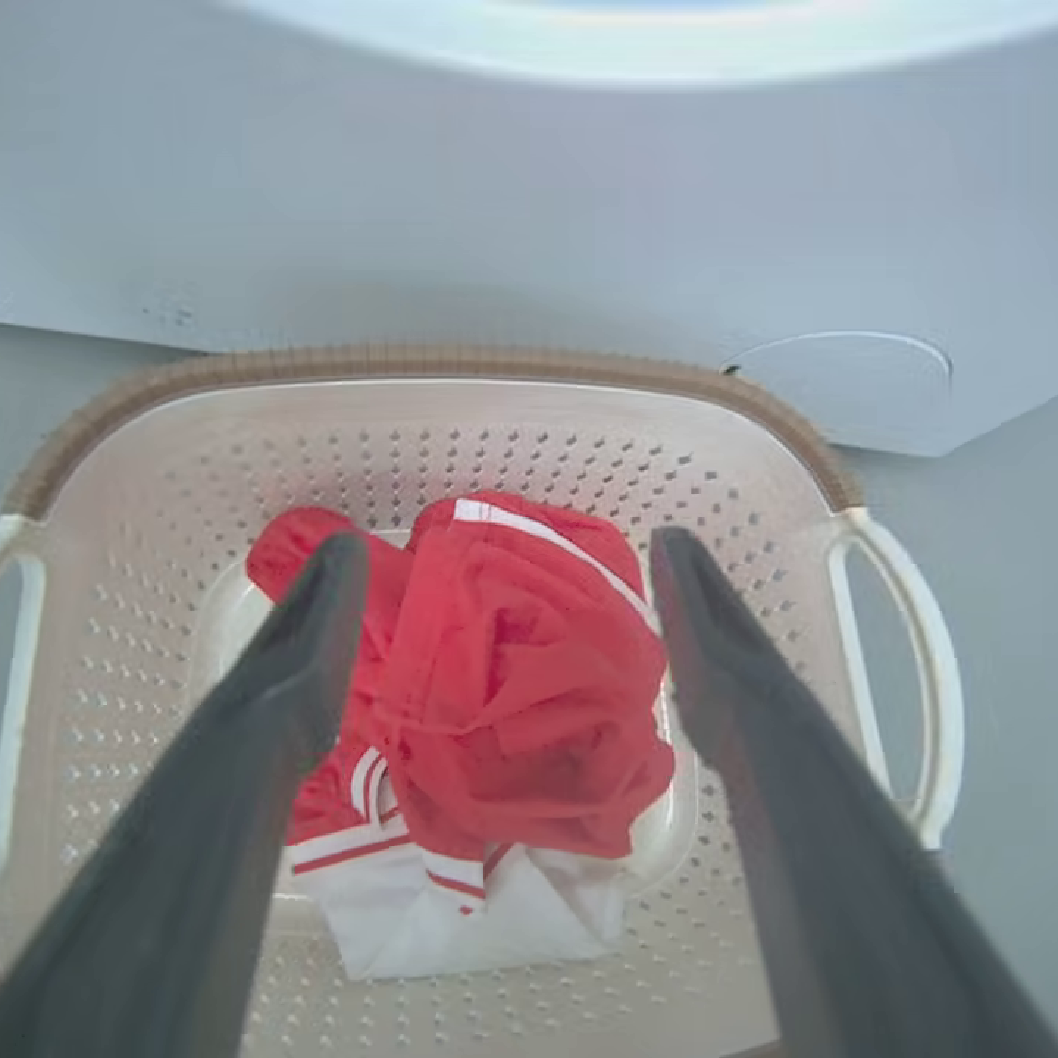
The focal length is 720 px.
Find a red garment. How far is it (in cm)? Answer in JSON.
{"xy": [507, 670], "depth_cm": 25.4}
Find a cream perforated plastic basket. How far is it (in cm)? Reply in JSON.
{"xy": [363, 431], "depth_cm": 29.1}
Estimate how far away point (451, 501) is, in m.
0.34
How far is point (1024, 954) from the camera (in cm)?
36.2
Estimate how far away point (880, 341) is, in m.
0.31
